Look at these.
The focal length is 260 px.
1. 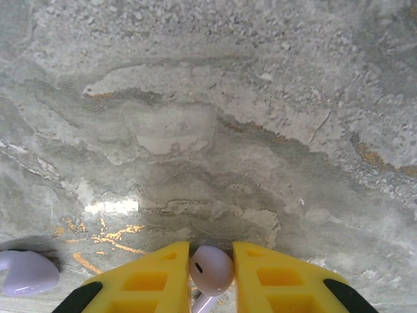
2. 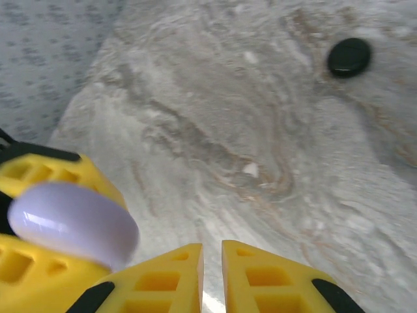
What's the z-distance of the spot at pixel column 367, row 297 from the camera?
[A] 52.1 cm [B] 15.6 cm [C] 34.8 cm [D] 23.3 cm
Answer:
[D] 23.3 cm
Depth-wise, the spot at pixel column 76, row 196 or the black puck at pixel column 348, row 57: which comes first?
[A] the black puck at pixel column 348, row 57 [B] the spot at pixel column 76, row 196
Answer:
[B] the spot at pixel column 76, row 196
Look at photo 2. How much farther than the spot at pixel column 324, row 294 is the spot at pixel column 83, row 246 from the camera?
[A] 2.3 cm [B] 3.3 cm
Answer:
[B] 3.3 cm
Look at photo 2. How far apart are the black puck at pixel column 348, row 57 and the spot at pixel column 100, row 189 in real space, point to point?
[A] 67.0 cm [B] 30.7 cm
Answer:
[B] 30.7 cm
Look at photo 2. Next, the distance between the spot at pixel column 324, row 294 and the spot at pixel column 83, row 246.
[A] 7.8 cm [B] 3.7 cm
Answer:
[A] 7.8 cm
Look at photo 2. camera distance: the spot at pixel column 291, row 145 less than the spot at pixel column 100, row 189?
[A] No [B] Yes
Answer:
[A] No
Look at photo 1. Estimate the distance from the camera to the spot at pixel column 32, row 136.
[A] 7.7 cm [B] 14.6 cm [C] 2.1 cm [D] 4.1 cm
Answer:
[A] 7.7 cm
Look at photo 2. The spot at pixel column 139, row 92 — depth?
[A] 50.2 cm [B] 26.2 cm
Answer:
[A] 50.2 cm
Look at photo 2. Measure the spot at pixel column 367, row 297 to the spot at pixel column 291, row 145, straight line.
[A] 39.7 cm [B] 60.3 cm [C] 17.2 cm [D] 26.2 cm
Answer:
[C] 17.2 cm
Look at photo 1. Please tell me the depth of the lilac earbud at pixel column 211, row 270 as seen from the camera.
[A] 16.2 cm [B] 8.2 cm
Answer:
[B] 8.2 cm
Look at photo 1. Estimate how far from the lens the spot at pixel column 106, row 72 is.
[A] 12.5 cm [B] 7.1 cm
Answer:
[B] 7.1 cm
